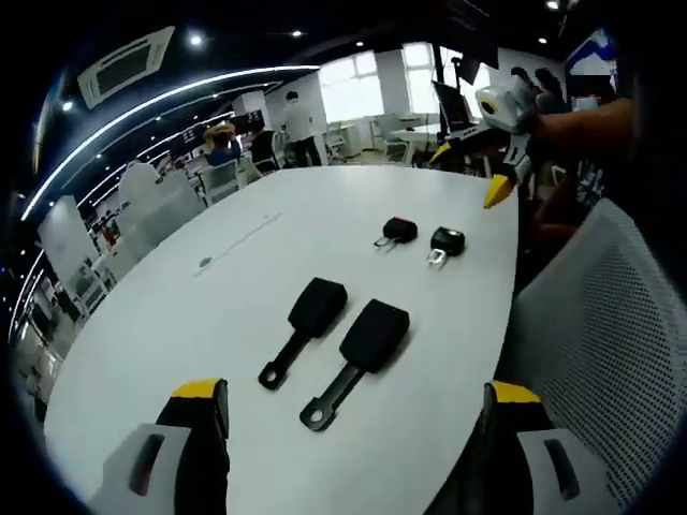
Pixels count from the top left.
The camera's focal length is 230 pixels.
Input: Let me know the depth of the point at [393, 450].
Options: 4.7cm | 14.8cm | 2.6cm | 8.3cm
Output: 14.8cm
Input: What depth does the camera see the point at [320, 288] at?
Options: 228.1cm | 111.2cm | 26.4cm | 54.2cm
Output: 26.4cm
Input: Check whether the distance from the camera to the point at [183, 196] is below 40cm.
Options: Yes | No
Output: No
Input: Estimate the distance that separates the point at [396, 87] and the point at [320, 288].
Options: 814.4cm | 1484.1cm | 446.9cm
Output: 446.9cm
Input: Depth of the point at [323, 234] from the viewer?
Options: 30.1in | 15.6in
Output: 15.6in
